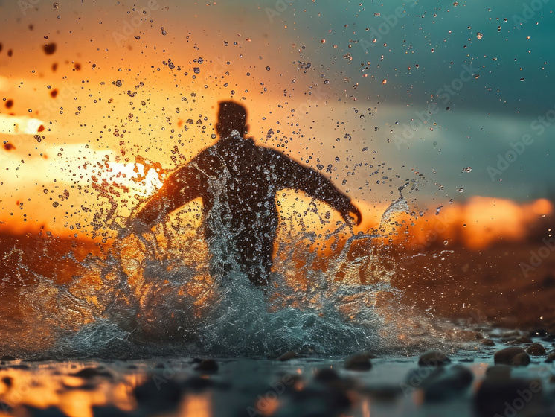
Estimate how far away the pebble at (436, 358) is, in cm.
374.0
